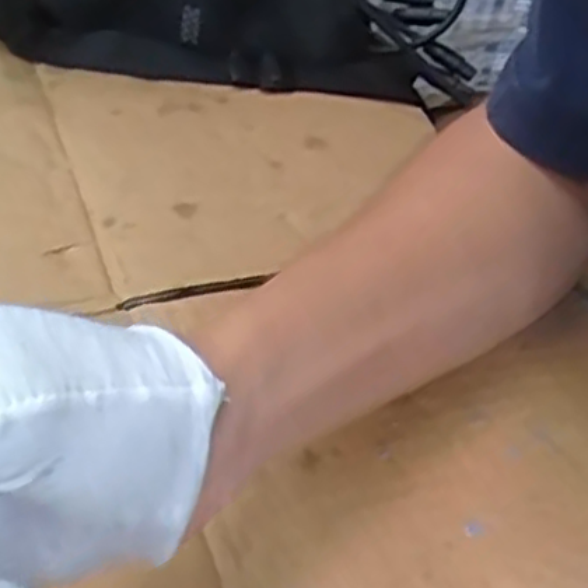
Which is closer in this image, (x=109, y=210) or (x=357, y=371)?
(x=357, y=371)

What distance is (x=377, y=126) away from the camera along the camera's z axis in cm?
51.2

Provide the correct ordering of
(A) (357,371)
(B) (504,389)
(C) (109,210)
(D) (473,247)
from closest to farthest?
(A) (357,371)
(D) (473,247)
(B) (504,389)
(C) (109,210)

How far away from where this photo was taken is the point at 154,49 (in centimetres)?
53.3

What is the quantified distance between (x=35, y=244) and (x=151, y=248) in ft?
0.170

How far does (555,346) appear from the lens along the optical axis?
407 mm

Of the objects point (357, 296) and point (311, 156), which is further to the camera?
point (311, 156)

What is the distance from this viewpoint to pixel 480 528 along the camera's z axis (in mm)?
322

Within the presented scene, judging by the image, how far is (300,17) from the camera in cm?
53.6

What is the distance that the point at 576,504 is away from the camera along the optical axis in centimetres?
33.6

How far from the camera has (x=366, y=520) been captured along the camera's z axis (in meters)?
0.321

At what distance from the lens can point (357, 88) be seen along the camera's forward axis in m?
0.546

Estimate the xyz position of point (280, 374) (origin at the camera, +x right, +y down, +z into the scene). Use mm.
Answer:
(-4, 23, 259)

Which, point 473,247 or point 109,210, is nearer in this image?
point 473,247

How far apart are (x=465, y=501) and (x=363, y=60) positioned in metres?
0.303

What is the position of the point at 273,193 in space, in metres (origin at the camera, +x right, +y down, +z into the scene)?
(-0.010, -0.049, 0.449)

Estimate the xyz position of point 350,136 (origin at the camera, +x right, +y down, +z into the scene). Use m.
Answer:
(0.031, -0.086, 0.498)

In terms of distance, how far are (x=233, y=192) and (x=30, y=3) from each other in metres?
0.183

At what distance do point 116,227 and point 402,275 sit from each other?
15.8 centimetres

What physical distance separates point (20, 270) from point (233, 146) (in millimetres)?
137

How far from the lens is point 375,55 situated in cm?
54.7

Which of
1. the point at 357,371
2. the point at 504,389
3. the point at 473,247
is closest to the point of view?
the point at 357,371

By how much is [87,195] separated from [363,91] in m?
0.196
